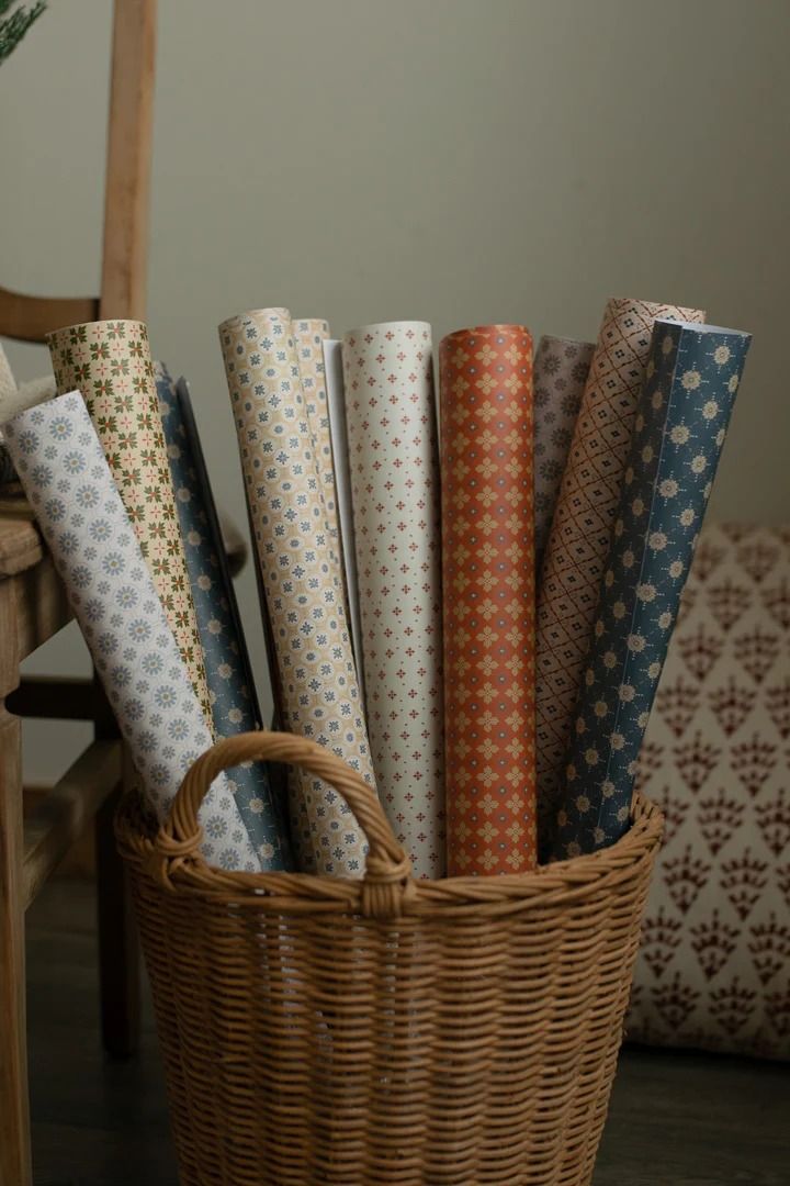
The breadth of the tan geometric paper roll at (300,580) is about 0.05 m.
Relative to the camera, the tan geometric paper roll at (300,580) sits at a depth of 1.25 m.
At full length, the basket rim at (415,891) measures close to 0.32 m.
The rust orange patterned paper roll at (487,601) has a width of 0.06 m.
